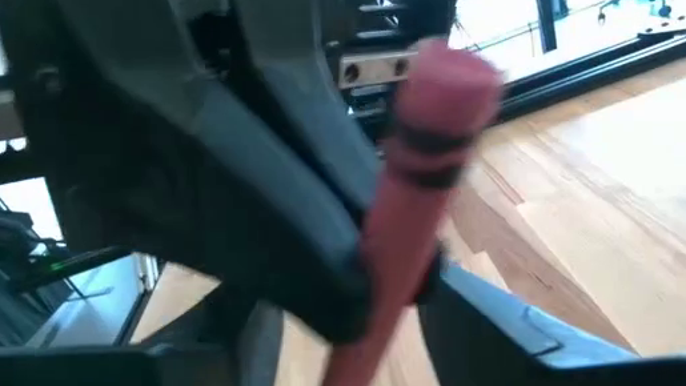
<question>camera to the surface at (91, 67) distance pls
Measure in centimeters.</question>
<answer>7.2</answer>
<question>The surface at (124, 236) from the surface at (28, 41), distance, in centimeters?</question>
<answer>4.2</answer>
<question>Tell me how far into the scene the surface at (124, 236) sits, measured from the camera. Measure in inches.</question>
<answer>3.7</answer>
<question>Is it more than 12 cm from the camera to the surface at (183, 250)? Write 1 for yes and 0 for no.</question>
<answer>0</answer>
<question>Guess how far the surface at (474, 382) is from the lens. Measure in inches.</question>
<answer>3.0</answer>
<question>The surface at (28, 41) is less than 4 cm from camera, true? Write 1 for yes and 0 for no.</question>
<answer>0</answer>
